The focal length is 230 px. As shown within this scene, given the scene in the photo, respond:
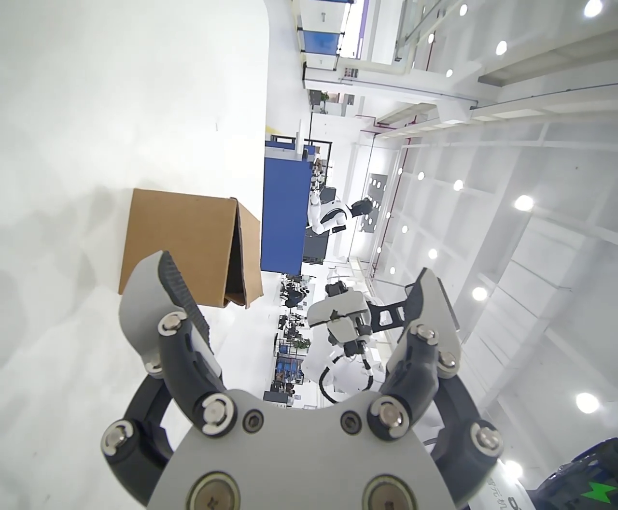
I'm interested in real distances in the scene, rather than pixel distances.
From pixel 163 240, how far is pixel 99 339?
8.2cm

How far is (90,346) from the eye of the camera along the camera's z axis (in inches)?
5.76

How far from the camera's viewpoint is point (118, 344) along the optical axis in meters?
0.172

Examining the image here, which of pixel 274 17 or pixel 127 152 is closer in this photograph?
pixel 127 152

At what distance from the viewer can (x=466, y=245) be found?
4.906m

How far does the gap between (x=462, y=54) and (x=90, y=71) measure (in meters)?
6.949

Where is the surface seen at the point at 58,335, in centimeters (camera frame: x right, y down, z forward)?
(-13.9, 4.3, 12.3)

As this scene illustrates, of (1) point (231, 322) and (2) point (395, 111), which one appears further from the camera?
(2) point (395, 111)

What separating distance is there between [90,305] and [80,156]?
9.2 cm

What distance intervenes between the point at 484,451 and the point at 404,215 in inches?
302.44

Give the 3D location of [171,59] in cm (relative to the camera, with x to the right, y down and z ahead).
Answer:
(-11.1, -17.3, 18.6)

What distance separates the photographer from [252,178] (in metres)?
0.498

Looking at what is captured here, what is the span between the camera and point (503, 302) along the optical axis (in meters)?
4.172

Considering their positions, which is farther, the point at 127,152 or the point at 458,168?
the point at 458,168

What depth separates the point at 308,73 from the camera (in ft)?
17.749

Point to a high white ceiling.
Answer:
(555,146)

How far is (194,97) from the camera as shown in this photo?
0.234 meters

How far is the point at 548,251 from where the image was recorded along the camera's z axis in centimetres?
358.5
